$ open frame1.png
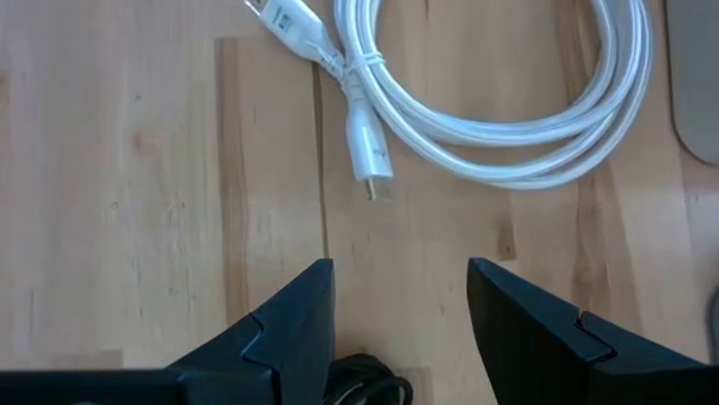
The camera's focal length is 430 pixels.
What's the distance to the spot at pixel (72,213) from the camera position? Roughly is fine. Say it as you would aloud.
seven inches

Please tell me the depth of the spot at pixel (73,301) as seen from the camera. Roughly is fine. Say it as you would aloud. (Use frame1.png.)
seven inches

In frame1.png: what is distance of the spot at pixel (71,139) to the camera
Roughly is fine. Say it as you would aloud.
seven inches

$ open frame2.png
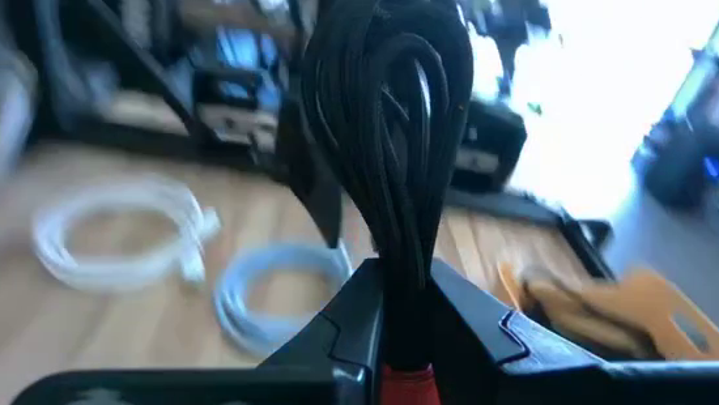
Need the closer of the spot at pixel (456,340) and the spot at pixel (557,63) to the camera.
the spot at pixel (456,340)

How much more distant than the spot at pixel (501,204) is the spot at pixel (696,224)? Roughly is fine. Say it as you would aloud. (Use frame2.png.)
eighty-four inches

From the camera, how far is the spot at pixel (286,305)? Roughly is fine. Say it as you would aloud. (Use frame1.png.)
three inches

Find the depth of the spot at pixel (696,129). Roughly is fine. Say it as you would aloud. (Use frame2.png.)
one hundred thirteen inches

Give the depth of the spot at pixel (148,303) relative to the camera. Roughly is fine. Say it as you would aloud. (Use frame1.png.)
seven inches

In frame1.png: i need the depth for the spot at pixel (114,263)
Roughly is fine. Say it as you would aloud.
seven inches

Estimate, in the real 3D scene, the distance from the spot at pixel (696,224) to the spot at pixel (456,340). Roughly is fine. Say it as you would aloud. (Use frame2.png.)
one hundred thirty-eight inches

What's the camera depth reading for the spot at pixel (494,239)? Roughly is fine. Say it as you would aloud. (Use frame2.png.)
twenty-three inches

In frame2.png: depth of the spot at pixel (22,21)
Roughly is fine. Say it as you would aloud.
nineteen inches

